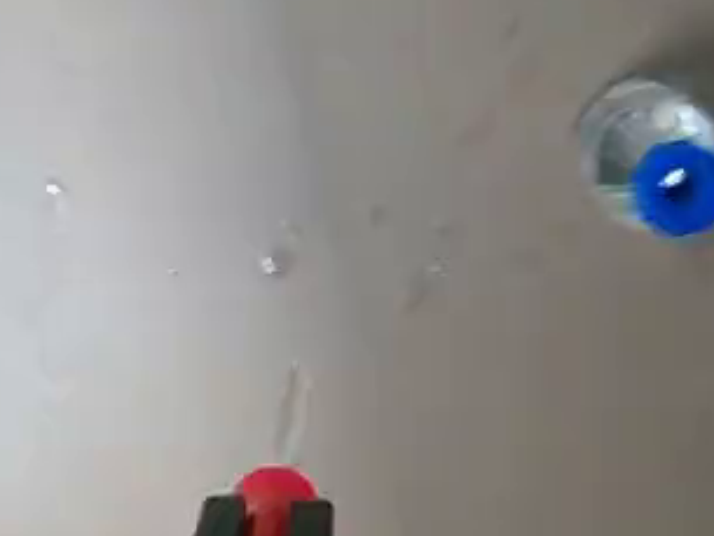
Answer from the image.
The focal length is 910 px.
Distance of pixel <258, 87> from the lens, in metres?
approximately 0.443 m
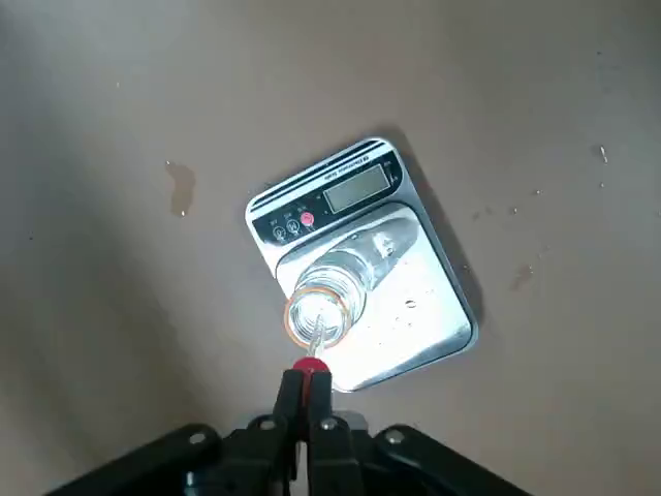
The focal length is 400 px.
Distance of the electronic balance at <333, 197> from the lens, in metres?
approximately 0.346 m
